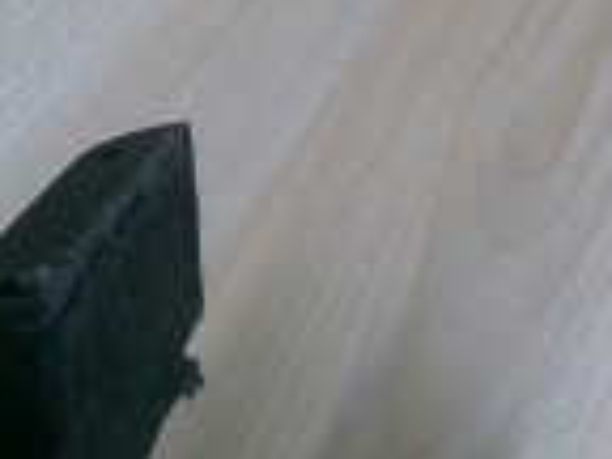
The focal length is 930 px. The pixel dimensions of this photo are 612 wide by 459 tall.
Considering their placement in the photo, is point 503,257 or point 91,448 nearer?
point 91,448

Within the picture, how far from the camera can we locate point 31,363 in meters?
0.071

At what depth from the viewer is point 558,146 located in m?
0.161

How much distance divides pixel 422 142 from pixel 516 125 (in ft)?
0.061

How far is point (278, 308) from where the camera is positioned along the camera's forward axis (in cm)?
13.9

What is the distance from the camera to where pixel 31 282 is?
0.238 ft

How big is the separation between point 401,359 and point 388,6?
64 millimetres

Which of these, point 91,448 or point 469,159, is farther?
point 469,159

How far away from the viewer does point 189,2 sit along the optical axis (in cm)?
15.5

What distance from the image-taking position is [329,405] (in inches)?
5.31

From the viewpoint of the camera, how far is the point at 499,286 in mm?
148

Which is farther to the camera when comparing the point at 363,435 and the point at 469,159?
the point at 469,159

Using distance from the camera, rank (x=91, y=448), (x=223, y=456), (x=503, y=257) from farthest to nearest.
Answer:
(x=503, y=257) > (x=223, y=456) > (x=91, y=448)

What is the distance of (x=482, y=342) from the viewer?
0.470ft

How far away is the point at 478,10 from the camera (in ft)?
0.553

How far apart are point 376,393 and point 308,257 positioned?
23mm

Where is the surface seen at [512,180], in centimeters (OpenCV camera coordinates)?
(3.5, -0.8, 15.5)

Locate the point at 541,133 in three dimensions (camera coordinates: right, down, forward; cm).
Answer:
(4.2, -1.7, 16.1)

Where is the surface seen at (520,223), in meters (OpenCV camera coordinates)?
(0.036, -0.001, 0.153)

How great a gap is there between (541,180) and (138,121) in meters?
0.068

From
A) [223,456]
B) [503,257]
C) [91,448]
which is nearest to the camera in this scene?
[91,448]

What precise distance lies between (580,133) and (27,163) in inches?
3.66
